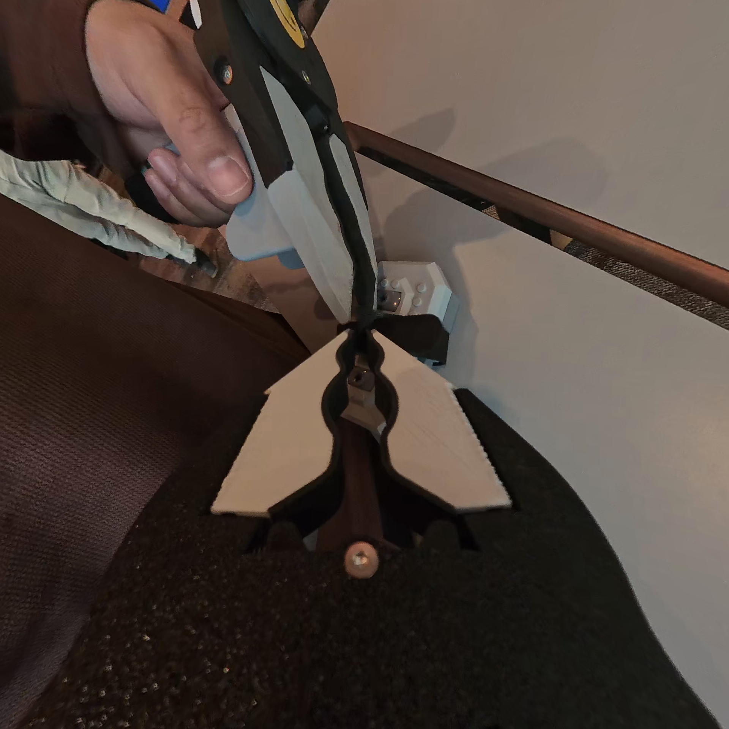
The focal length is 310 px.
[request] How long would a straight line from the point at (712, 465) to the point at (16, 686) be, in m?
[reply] 0.254 meters
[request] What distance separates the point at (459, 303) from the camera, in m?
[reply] 0.193 meters
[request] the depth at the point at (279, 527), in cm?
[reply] 6.0 centimeters
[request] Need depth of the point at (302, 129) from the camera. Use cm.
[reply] 13.3 centimeters
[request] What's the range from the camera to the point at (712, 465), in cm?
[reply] 12.1 centimeters
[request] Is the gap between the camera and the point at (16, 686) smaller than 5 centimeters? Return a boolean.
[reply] false
